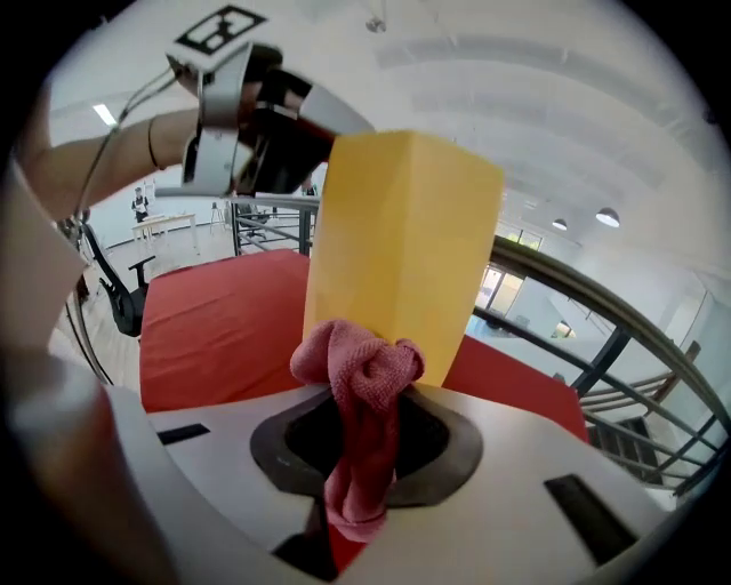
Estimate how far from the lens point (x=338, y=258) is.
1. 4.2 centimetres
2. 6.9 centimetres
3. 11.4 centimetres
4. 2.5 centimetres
3
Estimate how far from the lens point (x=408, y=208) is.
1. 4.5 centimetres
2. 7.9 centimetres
2
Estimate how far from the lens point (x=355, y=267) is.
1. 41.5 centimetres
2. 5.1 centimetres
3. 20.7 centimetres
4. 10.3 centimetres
4
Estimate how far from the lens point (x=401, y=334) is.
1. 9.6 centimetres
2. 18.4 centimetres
1
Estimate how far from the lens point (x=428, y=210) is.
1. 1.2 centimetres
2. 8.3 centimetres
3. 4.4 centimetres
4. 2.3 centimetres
2
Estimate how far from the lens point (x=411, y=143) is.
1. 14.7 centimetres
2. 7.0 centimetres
2
